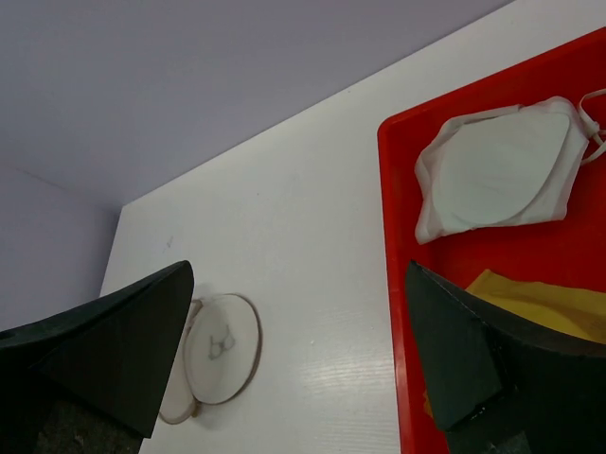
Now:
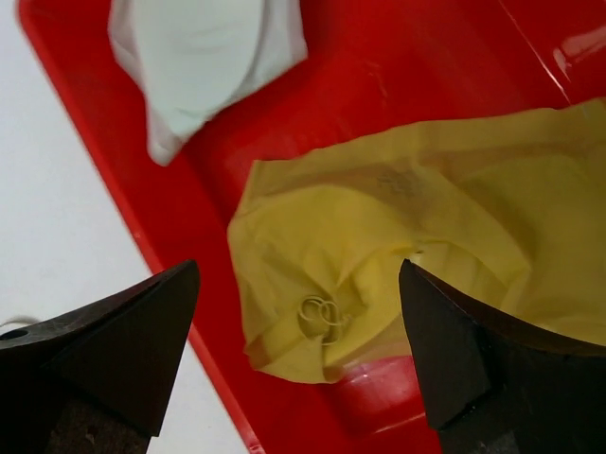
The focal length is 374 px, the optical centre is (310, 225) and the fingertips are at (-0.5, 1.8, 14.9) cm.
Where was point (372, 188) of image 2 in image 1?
[586, 327]
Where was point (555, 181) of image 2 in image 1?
out of view
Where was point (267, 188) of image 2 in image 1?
[492, 291]
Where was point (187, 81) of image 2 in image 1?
[469, 201]
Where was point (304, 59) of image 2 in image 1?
[560, 219]
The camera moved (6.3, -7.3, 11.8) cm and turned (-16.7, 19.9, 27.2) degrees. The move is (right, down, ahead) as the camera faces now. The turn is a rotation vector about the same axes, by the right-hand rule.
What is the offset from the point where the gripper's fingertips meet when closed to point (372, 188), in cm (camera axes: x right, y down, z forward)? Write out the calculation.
Match in image 1: (586, 327)
Lens distortion: small
Corrected for the turn = (586, 327) rotated by (16.7, -19.9, -27.2) degrees = (415, 124)
Shift in y = 124 - 188 = -64 px
Pixels from centre = 124 - 225 = -101 px
Depth = (focal length * move down - pixels from centre * move ahead) / shift = (374 * (-7.3) - (-101) * 11.8) / (-64) = (-2730.2 - (-1191.8)) / (-64) = -1538.4 / (-64) = 24.0 cm
Right of the camera = (x - centre x) * depth / focal length = (372 - 310) * 24.0 / 374 = 4.0 cm
Down from the camera = (y - centre y) * depth / focal length = (188 - 225) * 24.0 / 374 = -2.4 cm
Offset = (right, down, depth) - fingertips = (4.0, -2.4, 24.0) - (-0.5, 1.8, 14.9) = (4.5, -4.2, 9.1) cm
Between the fingers? no
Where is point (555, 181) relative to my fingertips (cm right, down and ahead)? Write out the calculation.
Match in image 1: out of view, so can't triangulate
Depth ≈ 20.7 cm
Right of the camera = (x - centre x) * depth / focal length = (555 - 310) * 20.7 / 374 = 13.6 cm
Down from the camera = (y - centre y) * depth / focal length = (181 - 225) * 20.7 / 374 = -2.4 cm
Offset = (right, down, depth) - fingertips = (13.6, -2.4, 20.7) - (-0.5, 1.8, 14.9) = (14.1, -4.2, 5.8) cm
Between the fingers? no
